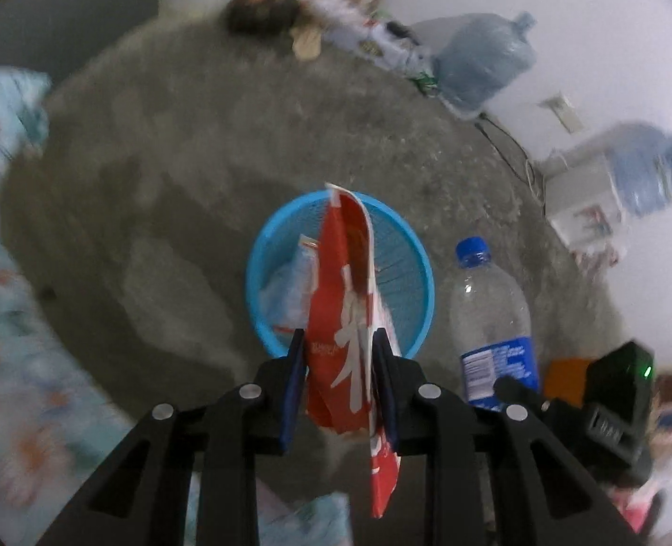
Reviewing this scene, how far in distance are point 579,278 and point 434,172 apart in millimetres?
1018

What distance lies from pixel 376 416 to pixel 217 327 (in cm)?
47.4

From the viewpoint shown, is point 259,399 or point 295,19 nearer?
point 259,399

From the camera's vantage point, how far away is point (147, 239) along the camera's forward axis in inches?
19.01

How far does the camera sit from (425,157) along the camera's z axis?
80.9 cm

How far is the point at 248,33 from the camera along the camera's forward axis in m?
0.688

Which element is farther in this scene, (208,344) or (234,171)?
(234,171)

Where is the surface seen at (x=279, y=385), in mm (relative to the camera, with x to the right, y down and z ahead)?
(-17, 34, 83)

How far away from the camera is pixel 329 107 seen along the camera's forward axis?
718 mm

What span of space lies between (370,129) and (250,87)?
35.4cm

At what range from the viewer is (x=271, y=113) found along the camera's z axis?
0.646 m

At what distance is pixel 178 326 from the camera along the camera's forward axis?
1.566ft

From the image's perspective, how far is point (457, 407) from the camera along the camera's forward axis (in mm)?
68

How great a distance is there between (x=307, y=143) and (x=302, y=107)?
0.413 feet

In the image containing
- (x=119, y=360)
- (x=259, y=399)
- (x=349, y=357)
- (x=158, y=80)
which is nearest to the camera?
(x=259, y=399)

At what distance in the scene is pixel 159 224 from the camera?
0.498 meters

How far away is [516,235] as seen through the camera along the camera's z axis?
0.907 metres

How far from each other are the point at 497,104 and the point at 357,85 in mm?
698

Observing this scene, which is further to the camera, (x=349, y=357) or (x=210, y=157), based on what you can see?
(x=210, y=157)

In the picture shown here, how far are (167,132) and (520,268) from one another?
1.120 m

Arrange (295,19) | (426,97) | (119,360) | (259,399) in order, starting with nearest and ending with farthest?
1. (259,399)
2. (119,360)
3. (295,19)
4. (426,97)

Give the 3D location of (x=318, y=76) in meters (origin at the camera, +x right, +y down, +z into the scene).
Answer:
(-0.054, -0.590, 0.738)

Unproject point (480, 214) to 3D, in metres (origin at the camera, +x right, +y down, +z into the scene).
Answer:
(0.465, -0.186, 0.849)
